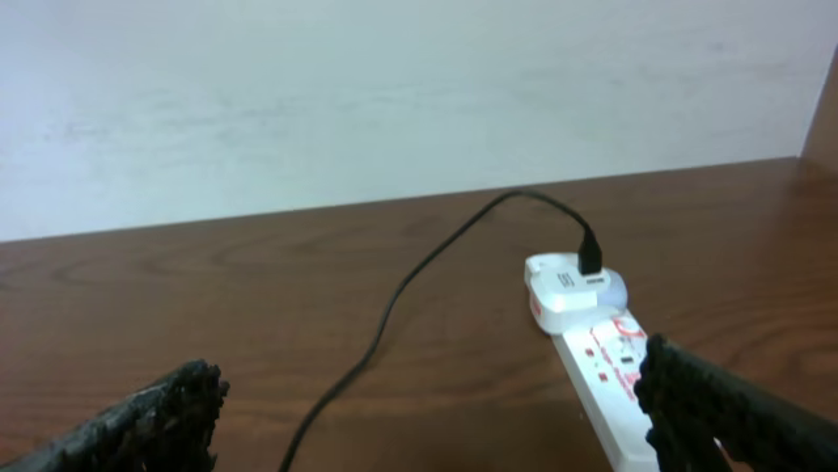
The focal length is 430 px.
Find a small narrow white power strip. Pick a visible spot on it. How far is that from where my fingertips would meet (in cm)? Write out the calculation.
Where the fingertips would meet: at (414, 390), depth ≈ 9.5 cm
Small narrow white power strip: at (578, 302), depth ≈ 31.0 cm
Ahead = object depth - fingertip depth = 31.0 - 9.5 = 21.5 cm
Right of the fingertips ≈ 12.0 cm
Down from the fingertips ≈ 1.5 cm
Total distance = sqrt(ahead^2 + right^2 + down^2) = sqrt(21.5^2 + 12.0^2 + 1.5^2) = 24.7 cm
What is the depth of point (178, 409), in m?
0.084
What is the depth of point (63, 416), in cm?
33.4
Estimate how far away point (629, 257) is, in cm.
44.1
